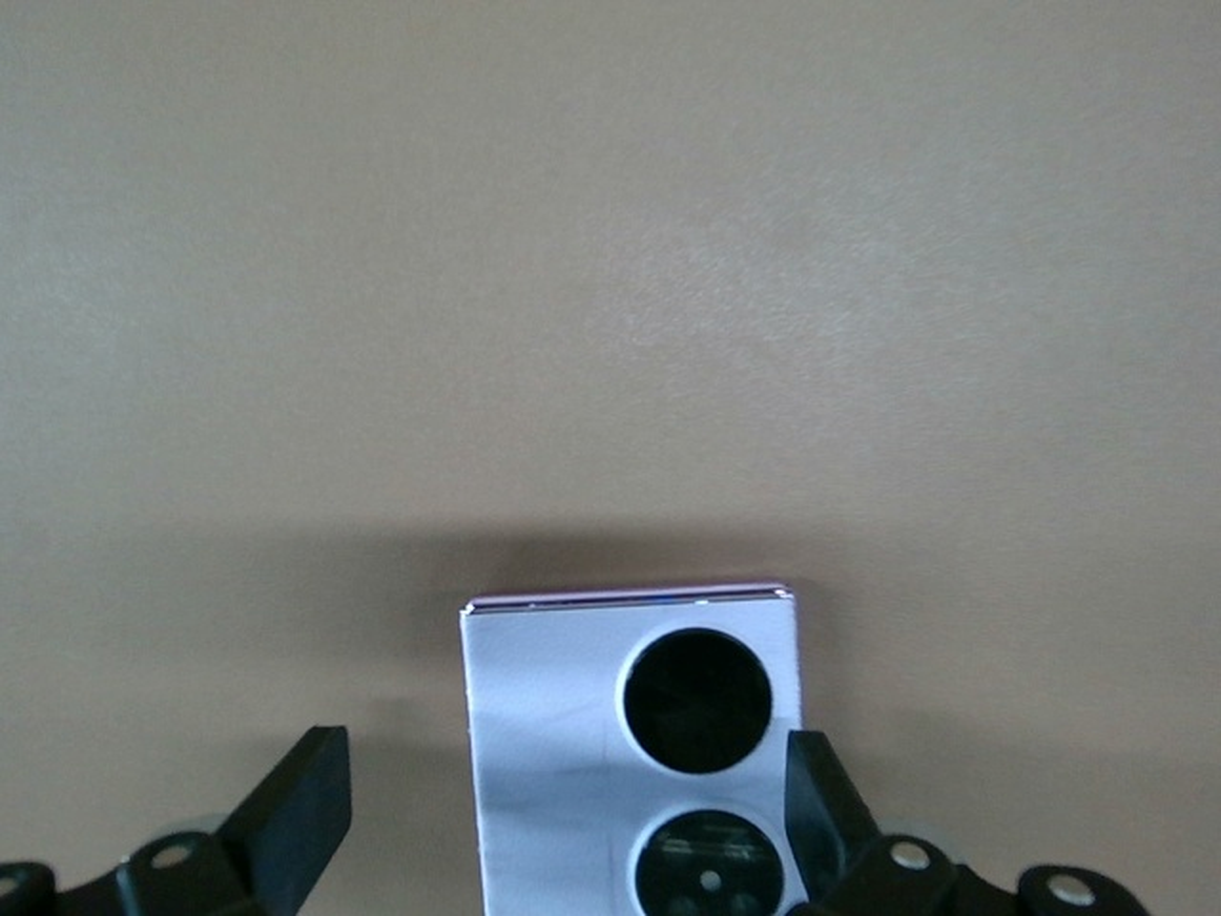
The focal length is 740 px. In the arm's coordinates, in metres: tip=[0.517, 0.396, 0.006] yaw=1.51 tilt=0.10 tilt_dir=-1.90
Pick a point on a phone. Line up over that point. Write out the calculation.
Phone: pixel (552, 743)
Going straight down, the gripper lands at: (570, 745)
Error right in the image ~ -0.003 m
Error up in the image ~ 0.003 m
Image right, in the arm's axes = (cos(yaw), sin(yaw)) = (cos(1.51), sin(1.51)) = (0.061, 0.998)
Image up, in the arm's axes = (-sin(yaw), cos(yaw)) = (-0.998, 0.061)
Move = error right * image right + error up * image up = -0.003 * (0.061, 0.998) + 0.003 * (-0.998, 0.061) = (-0.003, -0.003) m
New position = tip + move = (0.517, 0.396) + (-0.003, -0.003) = (0.514, 0.393) m
Length of the move = sqrt((-0.003)**2 + (-0.003)**2) = 0.004 m
Lined up before the move (within 0.02 m)? 0.004 < 0.02, so yes
